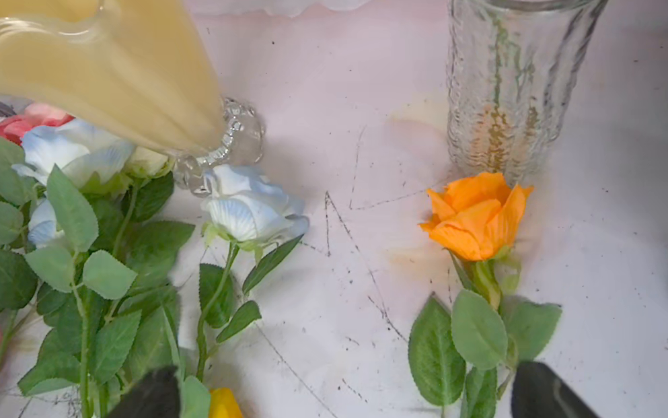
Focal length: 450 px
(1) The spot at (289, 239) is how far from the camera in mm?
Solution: 376
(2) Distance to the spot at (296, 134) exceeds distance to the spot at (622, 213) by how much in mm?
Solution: 78
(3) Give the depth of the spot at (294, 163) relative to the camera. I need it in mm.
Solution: 400
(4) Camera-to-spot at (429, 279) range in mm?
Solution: 347
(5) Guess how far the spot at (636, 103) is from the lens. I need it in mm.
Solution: 348
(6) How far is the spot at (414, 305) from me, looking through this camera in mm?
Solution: 345
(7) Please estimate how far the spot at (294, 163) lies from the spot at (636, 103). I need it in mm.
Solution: 284
